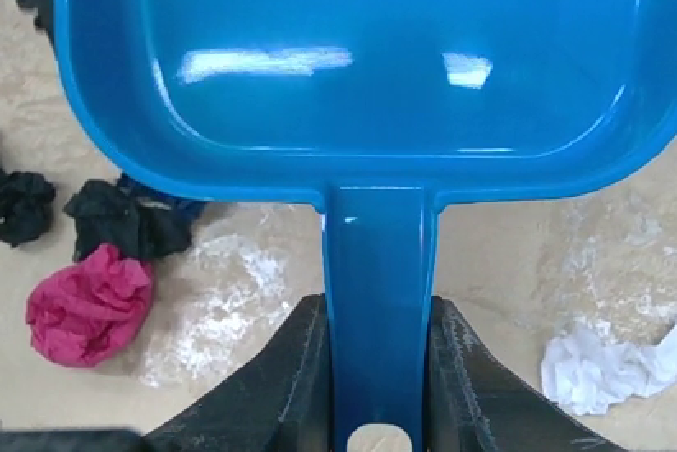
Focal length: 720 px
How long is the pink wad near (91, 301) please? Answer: I'd guess 2.8 inches.
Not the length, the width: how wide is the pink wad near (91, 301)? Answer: Roughly 1.9 inches.
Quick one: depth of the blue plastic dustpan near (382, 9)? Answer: Somewhere near 5.4 inches.
